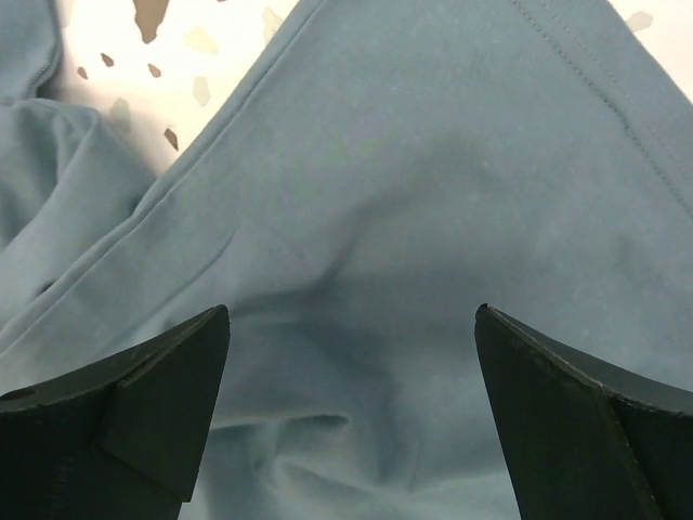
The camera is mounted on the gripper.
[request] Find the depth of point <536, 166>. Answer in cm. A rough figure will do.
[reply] About 16cm.
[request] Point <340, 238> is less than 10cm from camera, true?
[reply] No.
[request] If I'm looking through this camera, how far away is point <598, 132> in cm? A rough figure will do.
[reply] About 16cm.
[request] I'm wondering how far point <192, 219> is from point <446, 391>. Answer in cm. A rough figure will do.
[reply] About 13cm.
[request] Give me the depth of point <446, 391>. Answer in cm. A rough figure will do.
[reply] About 18cm.
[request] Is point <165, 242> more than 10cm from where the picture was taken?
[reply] Yes.
